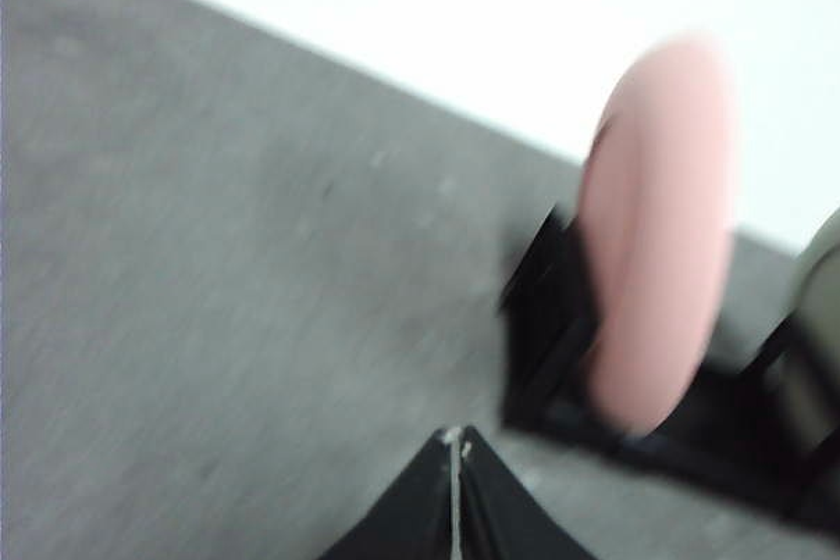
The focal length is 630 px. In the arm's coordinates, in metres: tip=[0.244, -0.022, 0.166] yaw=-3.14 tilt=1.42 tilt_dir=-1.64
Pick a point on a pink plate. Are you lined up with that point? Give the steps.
Pink plate: pixel (654, 232)
Where the gripper would land if it went straight down: below the image
Error right in the image ≈ 0.084 m
Error up in the image ≈ 0.151 m
Image right, in the arm's axes = (cos(yaw), sin(yaw)) = (cos(-3.14), sin(-3.14)) = (-1.000, -0.002)
Image up, in the arm's axes = (-sin(yaw), cos(yaw)) = (0.002, -1.000)
Move = error right · image right + error up · image up = 0.084 · (-1.000, -0.002) + 0.151 · (0.002, -1.000) = (-0.084, -0.151) m
New position = tip + move = (0.244, -0.022) + (-0.084, -0.151) = (0.160, -0.173) m
Distance to move = √((-0.084)² + (-0.151)²) = 0.173 m
Lined up (within 0.02 m)? 0.173 ≥ 0.02, so no
